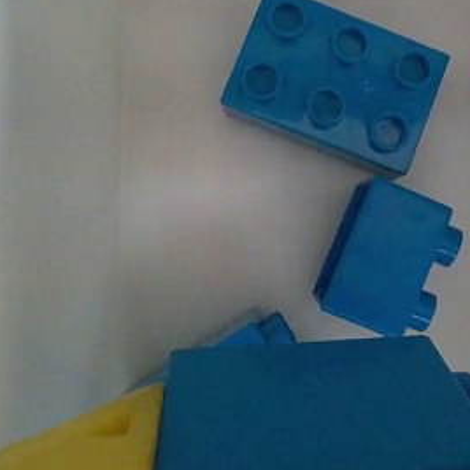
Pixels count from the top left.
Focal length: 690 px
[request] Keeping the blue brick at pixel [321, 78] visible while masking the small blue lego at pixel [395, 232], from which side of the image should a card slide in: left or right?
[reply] right
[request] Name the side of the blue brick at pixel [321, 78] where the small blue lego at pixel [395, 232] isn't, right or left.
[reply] left
